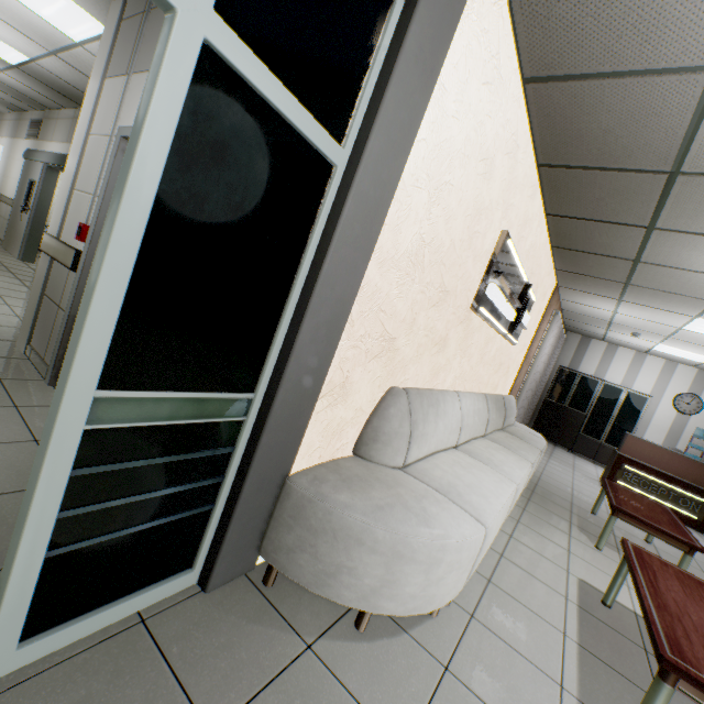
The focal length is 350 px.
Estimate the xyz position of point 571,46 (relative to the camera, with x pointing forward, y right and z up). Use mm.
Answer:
(1990, 1241, 1726)

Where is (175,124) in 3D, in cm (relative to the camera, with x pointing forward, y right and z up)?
(94, -47, 61)

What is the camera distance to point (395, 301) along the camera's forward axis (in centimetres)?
210

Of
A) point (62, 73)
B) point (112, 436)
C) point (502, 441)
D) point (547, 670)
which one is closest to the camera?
point (112, 436)

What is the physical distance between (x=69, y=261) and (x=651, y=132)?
14.6 ft

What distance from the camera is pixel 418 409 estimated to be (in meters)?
2.44

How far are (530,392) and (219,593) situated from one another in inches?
318

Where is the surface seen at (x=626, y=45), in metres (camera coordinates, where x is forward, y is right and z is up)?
(1.87, 1.46, 1.63)

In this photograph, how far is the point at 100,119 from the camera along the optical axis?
3.05 meters

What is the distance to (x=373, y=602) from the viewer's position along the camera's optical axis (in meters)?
1.65

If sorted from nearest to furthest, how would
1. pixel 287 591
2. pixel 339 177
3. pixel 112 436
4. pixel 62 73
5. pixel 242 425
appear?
1. pixel 112 436
2. pixel 339 177
3. pixel 242 425
4. pixel 287 591
5. pixel 62 73

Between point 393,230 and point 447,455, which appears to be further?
point 447,455

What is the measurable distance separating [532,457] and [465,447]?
144cm

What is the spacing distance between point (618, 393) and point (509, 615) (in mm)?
9414

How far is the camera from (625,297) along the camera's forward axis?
5.77m

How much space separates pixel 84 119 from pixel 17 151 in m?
8.84

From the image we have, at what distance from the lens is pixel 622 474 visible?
6.96 metres

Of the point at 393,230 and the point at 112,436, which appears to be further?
the point at 393,230

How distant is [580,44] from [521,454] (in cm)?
375

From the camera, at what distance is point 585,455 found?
31.6ft

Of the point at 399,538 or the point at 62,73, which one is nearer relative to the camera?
the point at 399,538

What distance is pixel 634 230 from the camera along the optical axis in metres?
3.65

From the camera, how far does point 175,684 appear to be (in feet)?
4.10
